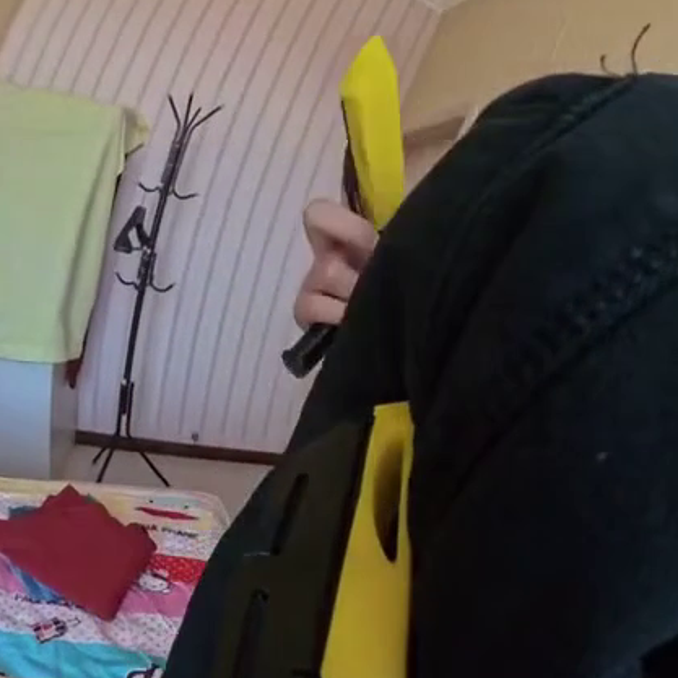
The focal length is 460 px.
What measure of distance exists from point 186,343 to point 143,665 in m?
2.423

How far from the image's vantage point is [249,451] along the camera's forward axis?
11.164ft

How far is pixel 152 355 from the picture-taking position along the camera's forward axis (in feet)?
9.874

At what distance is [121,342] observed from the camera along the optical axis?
9.326 feet

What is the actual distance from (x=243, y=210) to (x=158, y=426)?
1.529 m

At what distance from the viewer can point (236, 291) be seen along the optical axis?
3.106 m

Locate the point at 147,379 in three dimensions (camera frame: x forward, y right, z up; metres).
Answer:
(3.037, -1.298, -0.230)

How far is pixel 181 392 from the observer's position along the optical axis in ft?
10.311

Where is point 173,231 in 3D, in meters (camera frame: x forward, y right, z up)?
(2.867, -1.057, 0.675)

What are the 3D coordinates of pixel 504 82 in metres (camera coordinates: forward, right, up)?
(2.127, 0.762, 1.377)

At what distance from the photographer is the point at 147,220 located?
2.466 metres

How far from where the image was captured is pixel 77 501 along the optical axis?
1.182m

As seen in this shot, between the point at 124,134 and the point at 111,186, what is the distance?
0.303 m

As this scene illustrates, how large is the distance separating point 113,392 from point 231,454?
3.177ft

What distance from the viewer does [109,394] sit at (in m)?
2.882

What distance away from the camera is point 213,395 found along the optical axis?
127.15 inches

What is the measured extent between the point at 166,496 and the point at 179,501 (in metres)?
0.048

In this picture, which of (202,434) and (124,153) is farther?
(202,434)

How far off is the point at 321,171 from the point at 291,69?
0.716 metres
